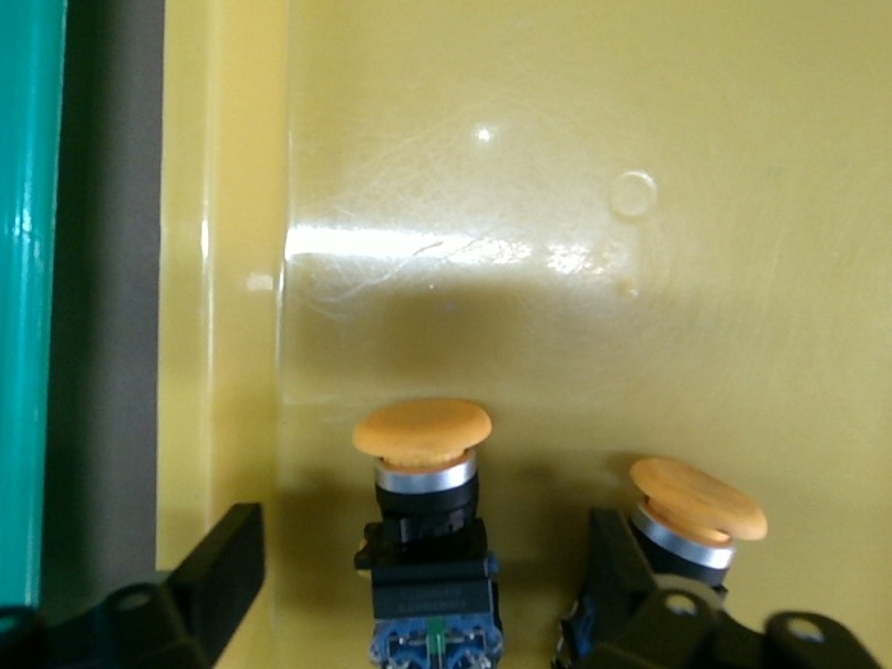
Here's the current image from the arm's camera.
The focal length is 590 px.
**Question:** to point at the yellow tray located at (589,172) how must the gripper move in left right and up down
**Answer:** Translate 4.8 cm right and 10.0 cm up.

**Question:** How far is the yellow tray located at (589,172) in front of your fingers, counting only the direction they point?
**Answer:** Looks like 3.2 cm.

**Question:** How should the TCP move, along its own three axes, to reach the yellow-orange button located at (424,516)?
**Answer:** Shift 0.2 cm left, 0.4 cm up and 0.2 cm back.

